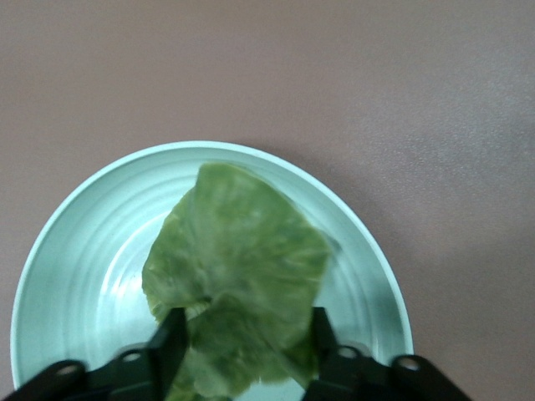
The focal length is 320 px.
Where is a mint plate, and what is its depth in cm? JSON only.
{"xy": [74, 259], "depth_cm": 17.5}
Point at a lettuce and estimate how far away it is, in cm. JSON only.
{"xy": [237, 276], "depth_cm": 14.9}
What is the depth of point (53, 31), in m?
0.201
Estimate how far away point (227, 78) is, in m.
0.181
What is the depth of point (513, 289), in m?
0.154
